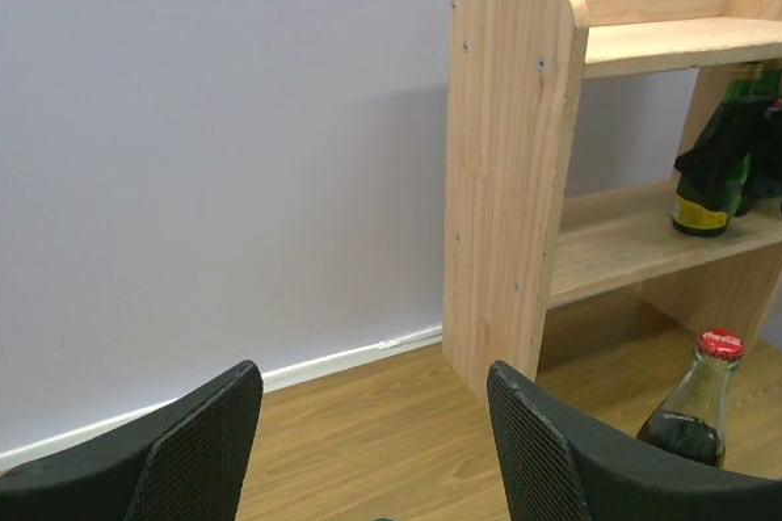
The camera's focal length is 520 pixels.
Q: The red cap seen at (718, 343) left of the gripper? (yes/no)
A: No.
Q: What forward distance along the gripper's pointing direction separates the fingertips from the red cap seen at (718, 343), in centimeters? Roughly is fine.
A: Approximately 11 centimeters.
